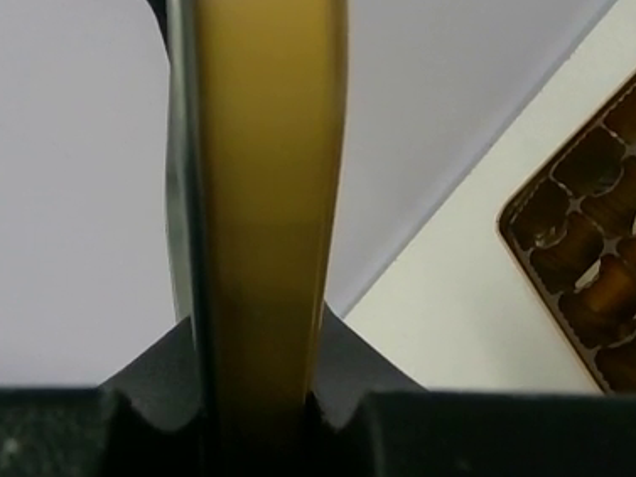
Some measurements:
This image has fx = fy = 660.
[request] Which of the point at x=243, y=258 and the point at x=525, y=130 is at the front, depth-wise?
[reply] the point at x=243, y=258
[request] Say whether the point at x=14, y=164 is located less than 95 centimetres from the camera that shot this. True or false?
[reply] true
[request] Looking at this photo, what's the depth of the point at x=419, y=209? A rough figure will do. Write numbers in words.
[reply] sixty-four centimetres
